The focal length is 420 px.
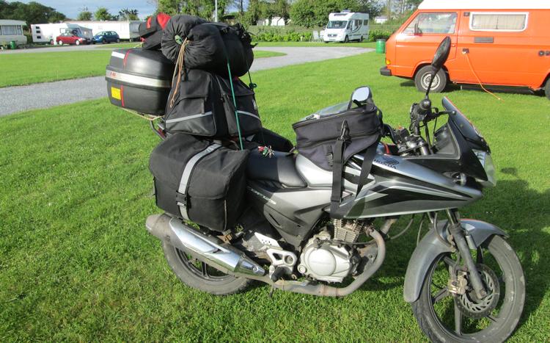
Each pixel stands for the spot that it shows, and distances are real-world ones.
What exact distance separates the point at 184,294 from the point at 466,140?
2114 millimetres

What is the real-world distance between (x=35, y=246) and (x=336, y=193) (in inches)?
108

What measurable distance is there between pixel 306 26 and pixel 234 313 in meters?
55.9

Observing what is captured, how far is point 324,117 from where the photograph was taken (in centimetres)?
239

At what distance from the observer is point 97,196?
4.55 metres

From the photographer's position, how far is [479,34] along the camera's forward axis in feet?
32.0

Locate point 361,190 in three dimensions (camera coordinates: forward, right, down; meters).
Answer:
(2.34, 0.48, 0.11)

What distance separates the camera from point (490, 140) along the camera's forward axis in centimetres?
641

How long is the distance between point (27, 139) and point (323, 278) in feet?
19.3

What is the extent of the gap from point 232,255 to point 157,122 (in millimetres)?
1206

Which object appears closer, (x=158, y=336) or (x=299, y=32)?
(x=158, y=336)

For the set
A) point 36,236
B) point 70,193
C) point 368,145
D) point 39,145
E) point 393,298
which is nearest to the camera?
point 368,145

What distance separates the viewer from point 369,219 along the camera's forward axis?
253cm

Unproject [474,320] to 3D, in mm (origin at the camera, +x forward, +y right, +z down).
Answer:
(2678, 1285, 957)

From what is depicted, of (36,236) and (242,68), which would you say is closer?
(242,68)

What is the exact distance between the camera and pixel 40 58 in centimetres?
2452

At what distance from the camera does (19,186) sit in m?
4.77

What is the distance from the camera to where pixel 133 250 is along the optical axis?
11.6 ft

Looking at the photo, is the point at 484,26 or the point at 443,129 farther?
the point at 484,26

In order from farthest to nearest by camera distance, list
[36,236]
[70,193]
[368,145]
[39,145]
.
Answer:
[39,145]
[70,193]
[36,236]
[368,145]

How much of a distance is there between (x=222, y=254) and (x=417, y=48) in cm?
939

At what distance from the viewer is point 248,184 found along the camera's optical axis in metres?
2.64

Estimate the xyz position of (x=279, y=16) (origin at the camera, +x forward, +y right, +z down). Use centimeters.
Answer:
(6662, 65, -2475)
